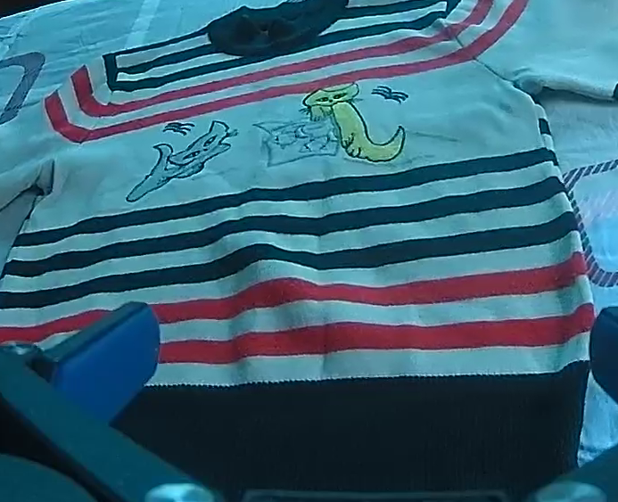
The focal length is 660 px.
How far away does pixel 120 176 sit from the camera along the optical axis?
1.783 ft

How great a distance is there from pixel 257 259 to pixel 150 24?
0.452m

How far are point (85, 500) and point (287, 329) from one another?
1.097ft

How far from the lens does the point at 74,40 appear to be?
0.780m

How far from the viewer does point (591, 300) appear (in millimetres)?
347

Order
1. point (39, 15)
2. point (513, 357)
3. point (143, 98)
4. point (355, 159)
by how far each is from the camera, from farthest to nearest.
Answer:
point (39, 15) → point (143, 98) → point (355, 159) → point (513, 357)

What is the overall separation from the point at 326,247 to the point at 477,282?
0.341 feet

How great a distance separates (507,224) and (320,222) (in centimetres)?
12.7

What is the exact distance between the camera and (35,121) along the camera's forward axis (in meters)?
0.644

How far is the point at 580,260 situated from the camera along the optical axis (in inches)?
14.55

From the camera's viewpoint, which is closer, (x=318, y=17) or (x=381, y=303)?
(x=381, y=303)

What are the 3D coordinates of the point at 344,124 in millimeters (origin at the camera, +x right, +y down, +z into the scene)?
(28, -101, 523)

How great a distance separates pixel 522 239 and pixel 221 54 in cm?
38.9

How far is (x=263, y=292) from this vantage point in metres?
0.413

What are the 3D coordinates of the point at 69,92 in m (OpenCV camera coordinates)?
(-0.259, -0.161, 0.662)

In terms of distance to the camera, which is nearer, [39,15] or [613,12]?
[613,12]

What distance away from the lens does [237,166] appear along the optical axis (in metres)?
0.517

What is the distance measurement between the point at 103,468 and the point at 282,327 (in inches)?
12.91

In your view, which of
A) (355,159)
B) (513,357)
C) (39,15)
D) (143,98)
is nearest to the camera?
(513,357)

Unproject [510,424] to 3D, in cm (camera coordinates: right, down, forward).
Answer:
(10.1, 9.2, 32.3)

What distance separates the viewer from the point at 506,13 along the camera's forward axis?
0.576m

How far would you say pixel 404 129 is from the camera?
0.500 m
